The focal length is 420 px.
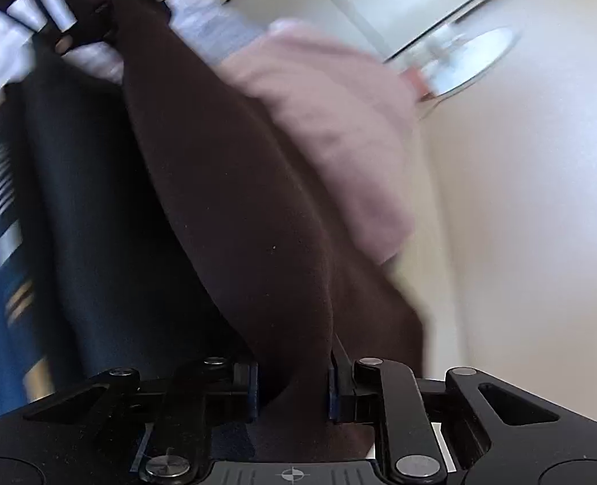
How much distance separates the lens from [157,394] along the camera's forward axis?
8.4cm

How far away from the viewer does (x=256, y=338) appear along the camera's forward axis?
0.115 meters

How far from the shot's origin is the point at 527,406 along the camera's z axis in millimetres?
70

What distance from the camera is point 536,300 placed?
586 millimetres

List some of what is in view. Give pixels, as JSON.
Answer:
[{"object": "brown garment", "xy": [235, 200]}]

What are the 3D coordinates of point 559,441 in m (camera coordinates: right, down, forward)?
(0.043, 0.033, 0.055)

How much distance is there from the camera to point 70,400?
72 millimetres

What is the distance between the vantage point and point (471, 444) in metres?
0.065

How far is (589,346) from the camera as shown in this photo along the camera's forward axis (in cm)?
45.6

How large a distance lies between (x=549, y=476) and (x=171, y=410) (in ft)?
0.218

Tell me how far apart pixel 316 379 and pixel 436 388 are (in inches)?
1.35

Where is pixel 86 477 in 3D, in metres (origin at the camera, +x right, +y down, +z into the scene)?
(-0.032, 0.035, 0.050)

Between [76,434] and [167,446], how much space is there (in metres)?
0.017

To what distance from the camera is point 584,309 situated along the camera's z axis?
49.8 cm

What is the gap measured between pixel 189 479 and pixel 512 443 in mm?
51
